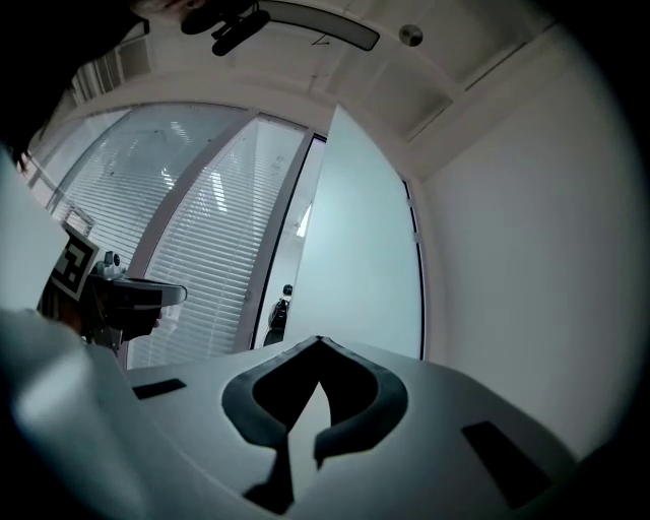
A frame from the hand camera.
Prompt: Order the pane @ column 356, row 234 and the surface at column 281, row 261 by distance to the camera: which is closest?
A. the pane @ column 356, row 234
B. the surface at column 281, row 261
Response: A

Prompt: Order the surface at column 352, row 197 and the surface at column 321, row 217 by distance to the camera: which is closest?
A. the surface at column 352, row 197
B. the surface at column 321, row 217
Response: B

Prompt: Order the surface at column 399, row 170 and the surface at column 351, row 125 by distance to the camera: which is closest?
A. the surface at column 351, row 125
B. the surface at column 399, row 170
Response: A

Prompt: Order the surface at column 202, row 297 and the surface at column 337, row 128 by distance to the camera: which is closest?
A. the surface at column 202, row 297
B. the surface at column 337, row 128
Response: A

Prompt: Based on this photo, what's the distance between the pane @ column 356, row 234 and the surface at column 399, row 170?
A. 35in
B. 24in
C. 50in
D. 16in
Response: C

